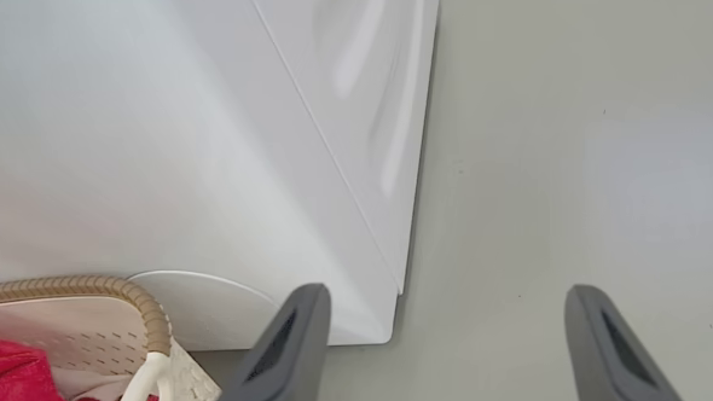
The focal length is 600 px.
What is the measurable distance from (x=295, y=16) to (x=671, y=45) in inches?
15.70

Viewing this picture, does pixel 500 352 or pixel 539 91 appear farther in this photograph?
pixel 539 91

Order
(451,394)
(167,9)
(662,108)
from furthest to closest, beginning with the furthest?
(662,108), (451,394), (167,9)

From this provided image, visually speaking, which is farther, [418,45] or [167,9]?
[418,45]

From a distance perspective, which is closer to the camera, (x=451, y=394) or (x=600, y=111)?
(x=451, y=394)

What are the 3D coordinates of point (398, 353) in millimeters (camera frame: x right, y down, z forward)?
(31, 112, 436)

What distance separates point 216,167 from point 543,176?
11.99 inches

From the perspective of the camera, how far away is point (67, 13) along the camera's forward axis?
8.72 inches

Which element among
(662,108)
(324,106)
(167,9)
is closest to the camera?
(167,9)

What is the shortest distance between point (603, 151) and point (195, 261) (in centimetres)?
33.5

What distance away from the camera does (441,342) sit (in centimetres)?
42.9

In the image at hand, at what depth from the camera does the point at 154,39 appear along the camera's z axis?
0.736ft

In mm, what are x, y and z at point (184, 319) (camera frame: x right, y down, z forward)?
(-117, 82, 425)

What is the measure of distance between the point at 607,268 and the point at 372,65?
22.3 centimetres

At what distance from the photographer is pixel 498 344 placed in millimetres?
412

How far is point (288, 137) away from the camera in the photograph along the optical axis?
11.46 inches

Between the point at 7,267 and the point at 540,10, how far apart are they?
532 mm

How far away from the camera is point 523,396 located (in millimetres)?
384

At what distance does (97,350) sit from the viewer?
16.50 inches

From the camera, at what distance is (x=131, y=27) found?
0.222 meters

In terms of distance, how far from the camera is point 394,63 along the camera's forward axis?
0.470 m

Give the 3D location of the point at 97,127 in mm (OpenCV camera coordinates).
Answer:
(-111, -31, 271)

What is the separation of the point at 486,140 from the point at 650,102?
0.484 feet
